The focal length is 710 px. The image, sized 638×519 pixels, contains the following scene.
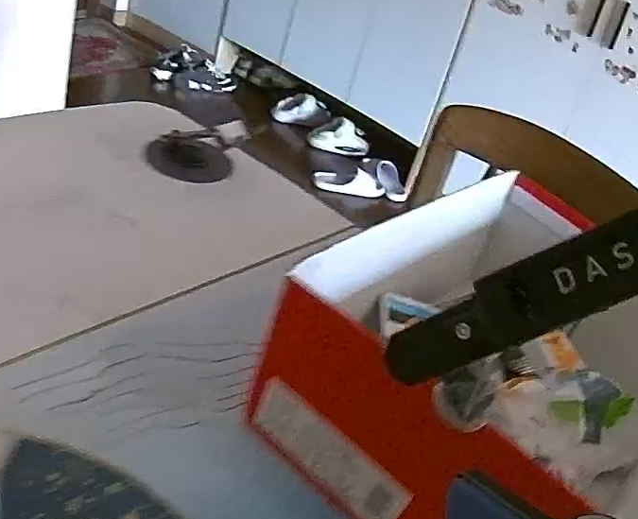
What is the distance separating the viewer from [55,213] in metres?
0.506

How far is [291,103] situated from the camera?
250.0cm

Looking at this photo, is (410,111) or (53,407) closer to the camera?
(53,407)

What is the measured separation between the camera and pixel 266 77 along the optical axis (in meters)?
2.644

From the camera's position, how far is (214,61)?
106.35 inches

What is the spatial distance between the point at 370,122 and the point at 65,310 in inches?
82.21

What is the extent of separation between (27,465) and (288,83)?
2.399m

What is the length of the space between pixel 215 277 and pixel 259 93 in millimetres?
2247

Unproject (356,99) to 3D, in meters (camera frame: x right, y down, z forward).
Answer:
(0.134, -0.538, 2.353)

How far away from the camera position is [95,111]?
0.660 metres

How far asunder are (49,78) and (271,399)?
1.160 m

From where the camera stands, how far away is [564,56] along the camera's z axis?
185.7cm

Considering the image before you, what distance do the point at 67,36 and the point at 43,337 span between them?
1073 mm

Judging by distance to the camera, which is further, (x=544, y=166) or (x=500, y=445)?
(x=544, y=166)

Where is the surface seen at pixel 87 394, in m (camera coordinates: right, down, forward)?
(-0.129, 0.076, 0.378)

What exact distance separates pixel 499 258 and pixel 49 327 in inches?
13.78

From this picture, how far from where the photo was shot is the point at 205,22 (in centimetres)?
269.2

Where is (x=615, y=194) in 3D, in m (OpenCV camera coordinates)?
(0.386, -0.088, 0.861)

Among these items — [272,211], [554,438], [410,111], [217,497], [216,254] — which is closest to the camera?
[217,497]

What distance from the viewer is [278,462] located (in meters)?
0.381

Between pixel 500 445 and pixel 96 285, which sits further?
pixel 96 285

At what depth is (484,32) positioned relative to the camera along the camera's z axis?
1.993m

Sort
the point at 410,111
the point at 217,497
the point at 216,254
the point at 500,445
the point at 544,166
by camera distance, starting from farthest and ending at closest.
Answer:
the point at 410,111, the point at 544,166, the point at 216,254, the point at 217,497, the point at 500,445
